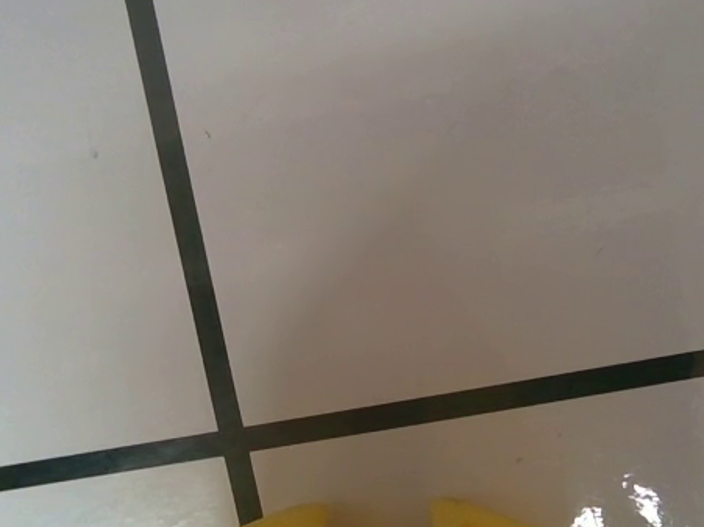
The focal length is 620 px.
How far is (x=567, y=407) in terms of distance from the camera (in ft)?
0.290

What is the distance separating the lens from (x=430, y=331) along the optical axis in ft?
0.292

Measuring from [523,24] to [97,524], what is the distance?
0.320ft

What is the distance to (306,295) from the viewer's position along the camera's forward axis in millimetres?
90

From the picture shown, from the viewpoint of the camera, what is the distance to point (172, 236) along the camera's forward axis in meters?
0.091

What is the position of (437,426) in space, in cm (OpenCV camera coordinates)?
(1.3, 2.4, 9.0)

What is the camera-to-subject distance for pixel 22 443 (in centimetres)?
9.4

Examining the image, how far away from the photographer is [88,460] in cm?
9.4

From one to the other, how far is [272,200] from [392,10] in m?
0.031

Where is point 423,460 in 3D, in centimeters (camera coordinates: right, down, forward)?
(1.1, 3.0, 9.0)

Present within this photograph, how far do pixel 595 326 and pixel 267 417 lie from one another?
0.164 ft

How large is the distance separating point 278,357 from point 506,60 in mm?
53

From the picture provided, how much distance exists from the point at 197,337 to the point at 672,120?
0.074 meters

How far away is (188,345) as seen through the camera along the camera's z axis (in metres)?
0.092

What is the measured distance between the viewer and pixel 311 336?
0.090 meters

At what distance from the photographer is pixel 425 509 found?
0.091m

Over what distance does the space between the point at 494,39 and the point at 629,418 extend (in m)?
0.057

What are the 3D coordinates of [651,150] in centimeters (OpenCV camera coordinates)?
(4.2, -1.6, 8.6)
